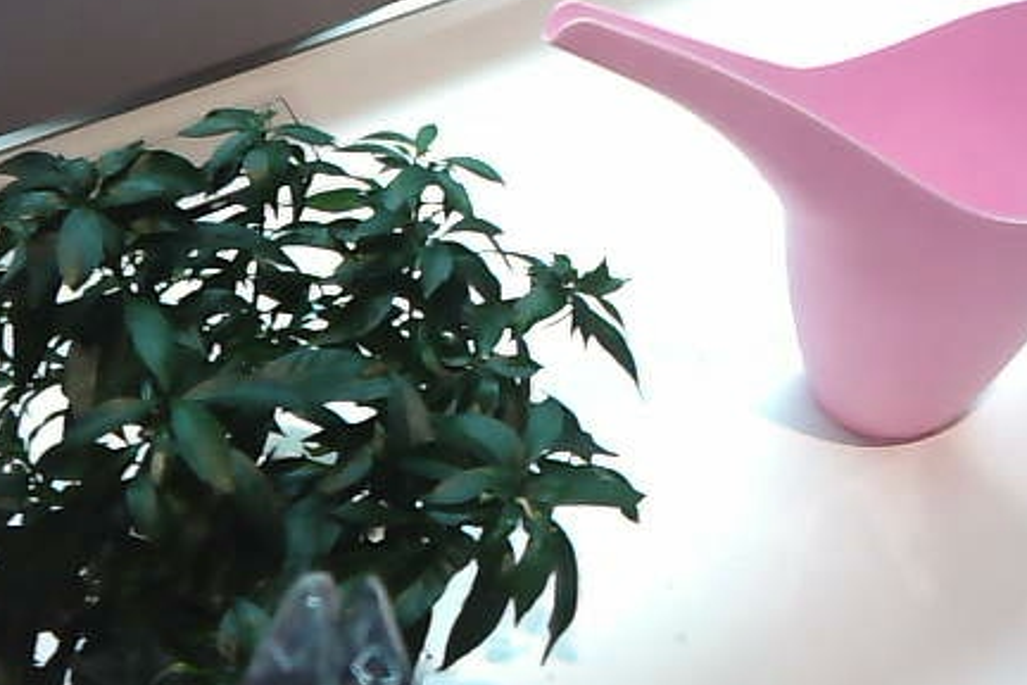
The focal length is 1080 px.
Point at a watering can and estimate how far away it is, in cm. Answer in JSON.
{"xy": [952, 167], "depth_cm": 51.4}
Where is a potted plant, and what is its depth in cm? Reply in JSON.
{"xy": [355, 331], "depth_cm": 28.7}
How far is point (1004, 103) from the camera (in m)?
0.510
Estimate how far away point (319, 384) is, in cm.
27.0
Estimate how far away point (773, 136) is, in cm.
39.6
